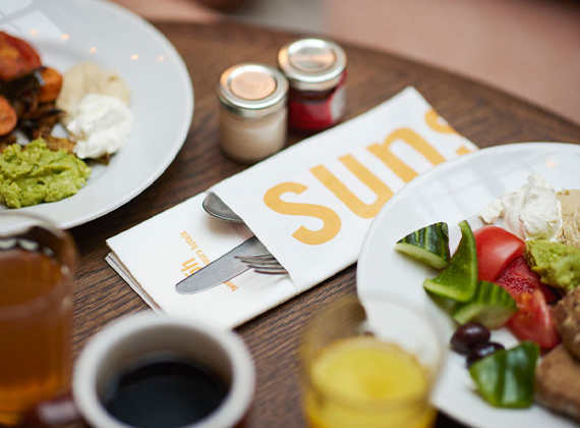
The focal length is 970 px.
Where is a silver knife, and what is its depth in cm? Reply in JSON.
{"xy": [222, 268], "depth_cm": 51.2}
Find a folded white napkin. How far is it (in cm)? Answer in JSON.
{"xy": [287, 213], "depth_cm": 53.7}
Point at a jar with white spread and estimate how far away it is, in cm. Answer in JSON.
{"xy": [252, 111], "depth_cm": 55.9}
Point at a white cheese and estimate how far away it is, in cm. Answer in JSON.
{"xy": [528, 211], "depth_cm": 51.5}
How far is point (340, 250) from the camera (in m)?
0.524
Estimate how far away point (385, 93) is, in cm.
63.5
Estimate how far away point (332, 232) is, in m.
0.532
